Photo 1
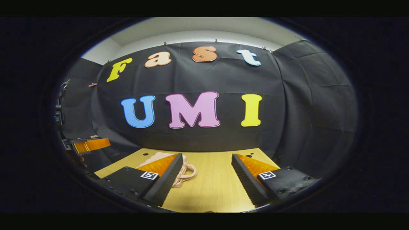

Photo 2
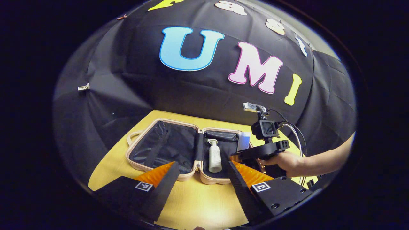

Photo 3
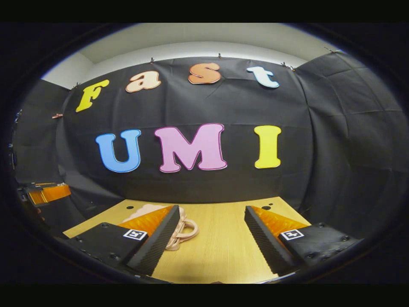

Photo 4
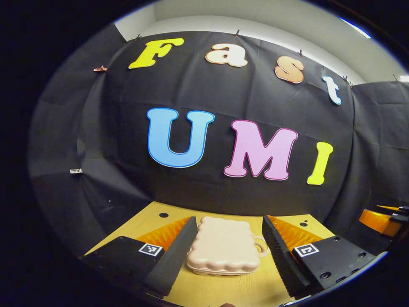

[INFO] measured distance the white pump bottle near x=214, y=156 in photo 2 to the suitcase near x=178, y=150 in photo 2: 5.3 inches.
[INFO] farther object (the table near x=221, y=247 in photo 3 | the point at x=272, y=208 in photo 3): The point at x=272, y=208 in photo 3.
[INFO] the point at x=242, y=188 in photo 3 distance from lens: 27.3 inches.
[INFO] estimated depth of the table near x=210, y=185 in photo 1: 14.2 inches.
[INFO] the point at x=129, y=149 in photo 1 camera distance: 27.9 inches.
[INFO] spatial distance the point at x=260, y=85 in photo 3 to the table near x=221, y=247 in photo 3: 36.2 inches.
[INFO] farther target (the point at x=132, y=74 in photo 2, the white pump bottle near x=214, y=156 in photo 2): The point at x=132, y=74 in photo 2.
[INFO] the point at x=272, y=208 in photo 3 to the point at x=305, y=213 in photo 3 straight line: 16.9 inches.
